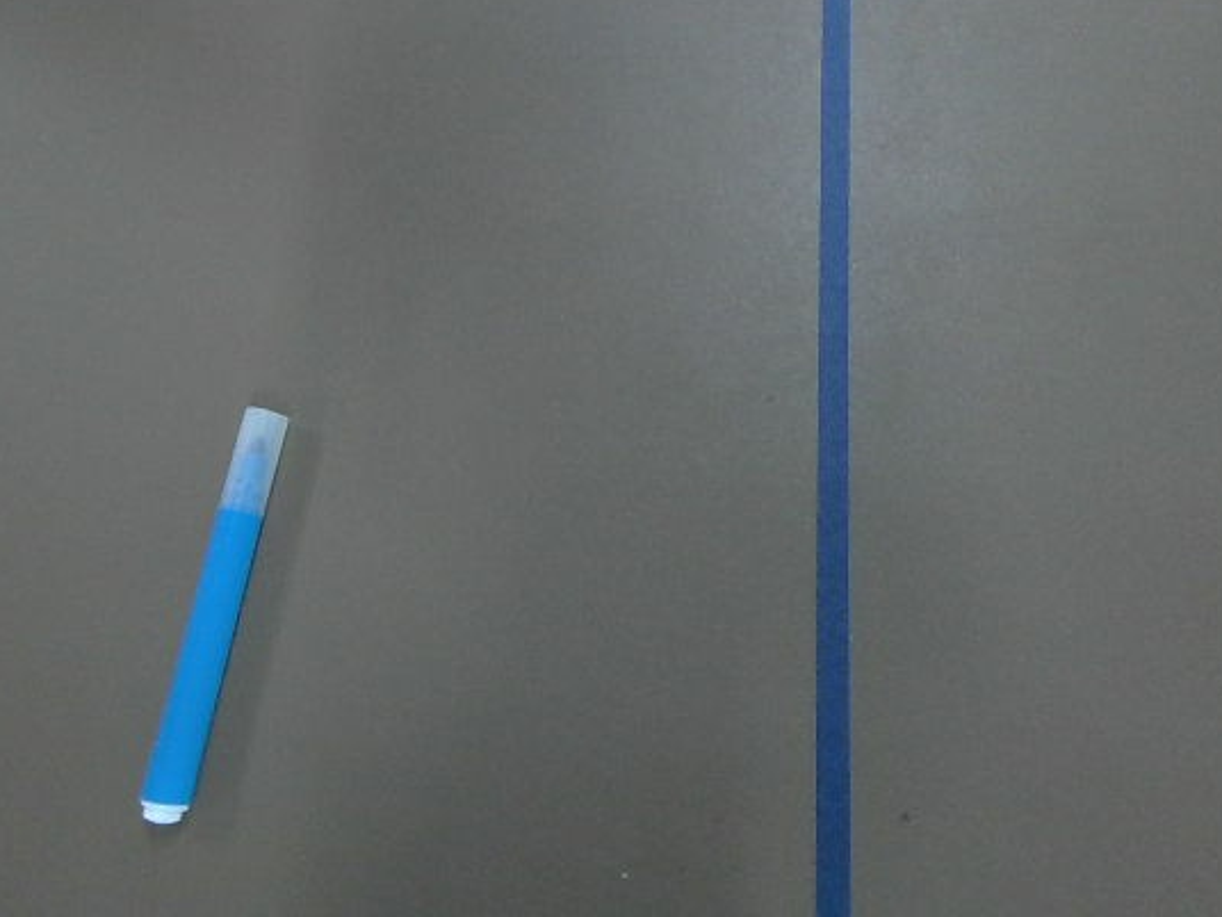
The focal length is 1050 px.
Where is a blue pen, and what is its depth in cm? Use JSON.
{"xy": [174, 774], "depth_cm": 32.8}
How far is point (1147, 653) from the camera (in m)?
0.318
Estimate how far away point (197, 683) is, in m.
0.336
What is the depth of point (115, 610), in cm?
35.6
